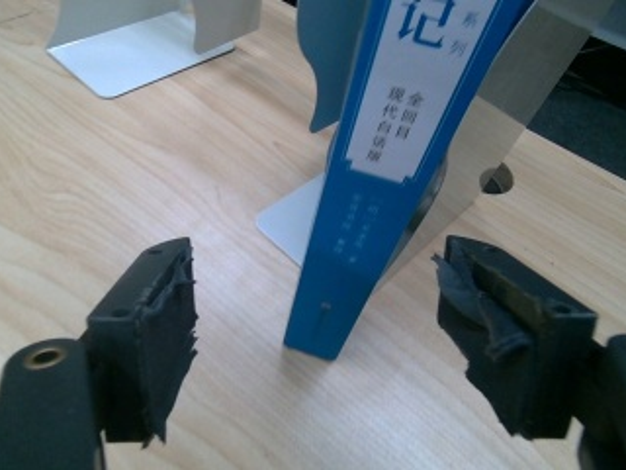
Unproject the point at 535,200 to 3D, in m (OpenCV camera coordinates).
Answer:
(0.160, -0.025, 0.319)

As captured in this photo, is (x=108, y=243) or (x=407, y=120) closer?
(x=407, y=120)

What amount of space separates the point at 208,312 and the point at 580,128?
1.80 meters

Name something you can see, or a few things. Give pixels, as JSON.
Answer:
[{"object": "thin grey metal bookend", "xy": [503, 89]}]

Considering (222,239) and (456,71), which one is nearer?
(456,71)

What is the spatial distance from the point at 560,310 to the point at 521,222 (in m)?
0.26

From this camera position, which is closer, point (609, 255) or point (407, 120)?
point (407, 120)

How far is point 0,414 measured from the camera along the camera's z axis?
0.05 m

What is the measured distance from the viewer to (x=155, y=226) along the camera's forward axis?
0.24 metres

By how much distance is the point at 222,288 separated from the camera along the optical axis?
0.746 ft

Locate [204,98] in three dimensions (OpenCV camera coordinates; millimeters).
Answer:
(-85, -106, 327)

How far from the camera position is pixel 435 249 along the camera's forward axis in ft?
0.89

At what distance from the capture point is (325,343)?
0.659 feet

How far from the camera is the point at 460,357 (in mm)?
230

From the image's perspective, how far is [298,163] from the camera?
29.9 centimetres

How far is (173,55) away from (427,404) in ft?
1.07

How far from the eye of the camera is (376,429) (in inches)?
7.83

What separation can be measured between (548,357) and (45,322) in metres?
0.21
